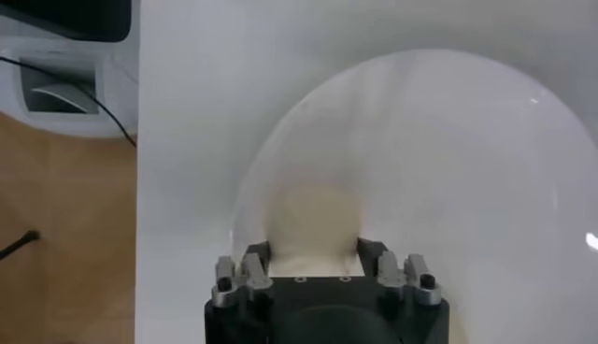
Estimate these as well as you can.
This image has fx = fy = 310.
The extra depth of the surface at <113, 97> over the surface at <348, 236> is 501 mm.
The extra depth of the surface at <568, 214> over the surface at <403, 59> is 34 mm.
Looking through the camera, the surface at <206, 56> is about 244 mm away.
